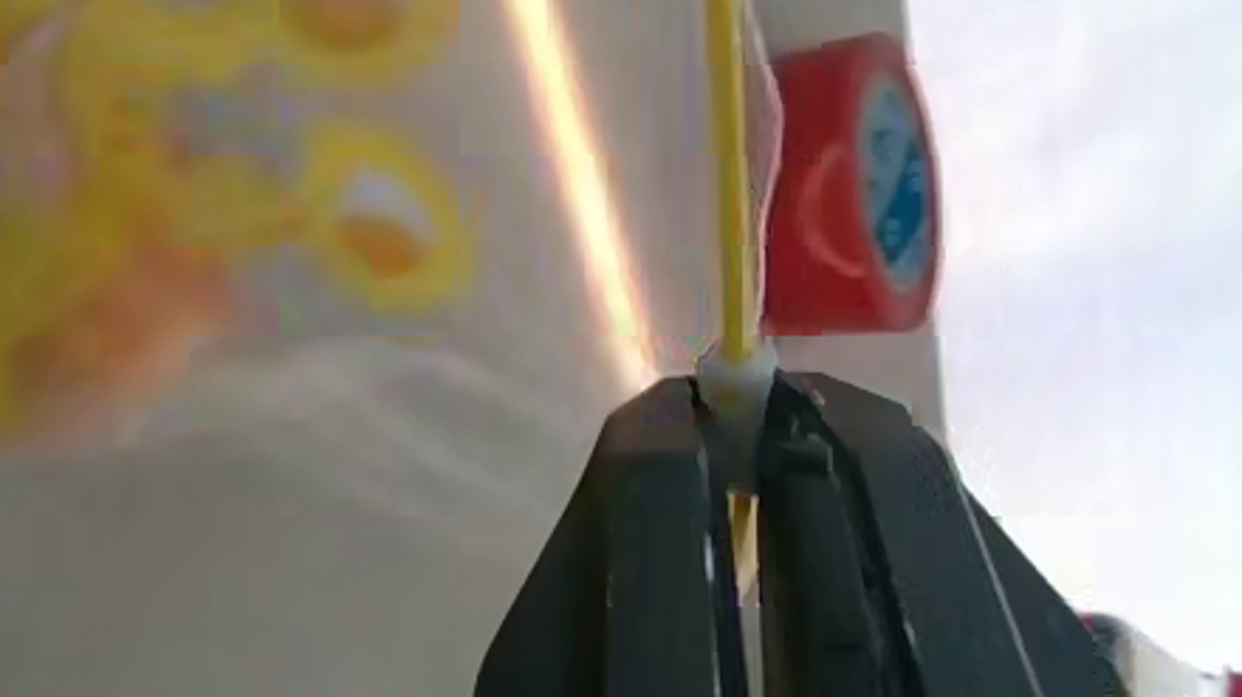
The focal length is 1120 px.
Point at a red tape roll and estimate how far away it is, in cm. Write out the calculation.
Position in the image: (856, 198)
Edges: (852, 40), (852, 331)
Span in pixels = 331 - 40 = 291 px
Actual span ≈ 10.7 cm
Depth = focal length * actual span / span in pixels = 1120 * 10.7 / 291 = 41.2 cm
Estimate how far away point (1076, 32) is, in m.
0.770
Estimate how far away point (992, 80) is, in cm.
79.9
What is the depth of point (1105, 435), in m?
0.753
